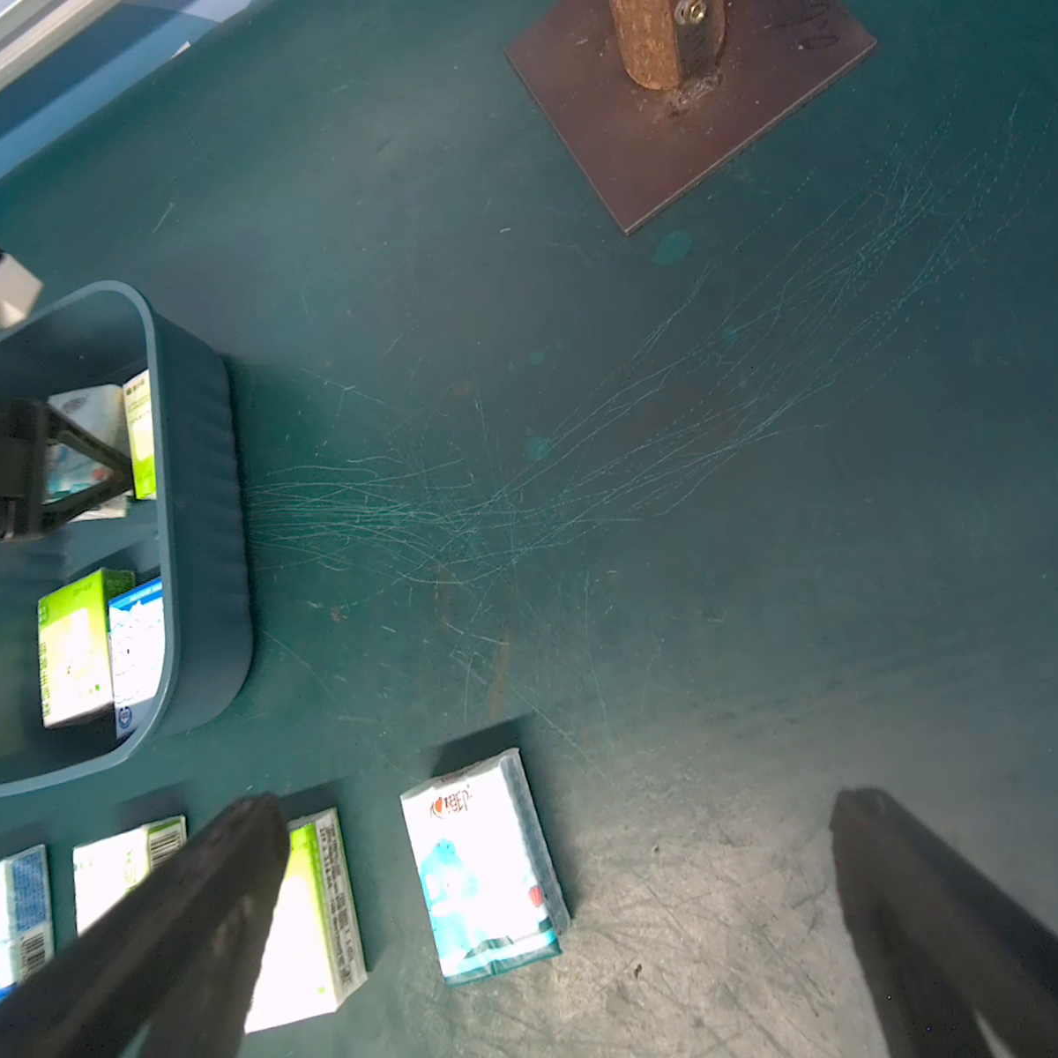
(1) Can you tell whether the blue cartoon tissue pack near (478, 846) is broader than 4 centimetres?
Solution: Yes.
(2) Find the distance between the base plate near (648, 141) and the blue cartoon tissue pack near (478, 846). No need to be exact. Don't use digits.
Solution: Thirty-four centimetres.
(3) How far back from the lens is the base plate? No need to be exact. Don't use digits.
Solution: Thirty-two centimetres.
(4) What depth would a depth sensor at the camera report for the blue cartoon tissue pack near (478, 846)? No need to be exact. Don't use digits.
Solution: Twenty-six centimetres.
